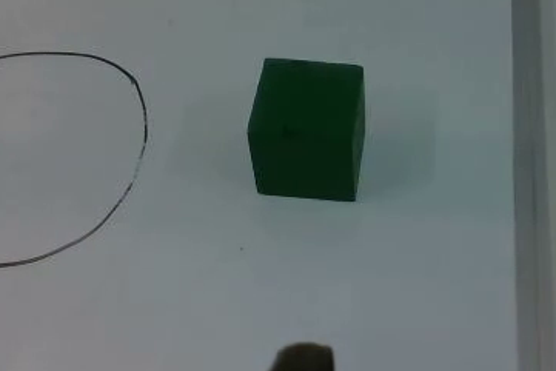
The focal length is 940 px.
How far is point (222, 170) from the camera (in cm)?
48.3
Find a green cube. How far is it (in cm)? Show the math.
Position in the image: (307, 130)
Edges: (301, 198), (312, 60)
Span in the image = √((312 - 301)² + (198 - 60)²) = 138 px
True span ≈ 6.9 cm
Depth = focal length × true span / span in the image = 940 × 6.9 / 138 = 47.0 cm
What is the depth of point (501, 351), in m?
0.413
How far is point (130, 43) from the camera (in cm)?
54.7
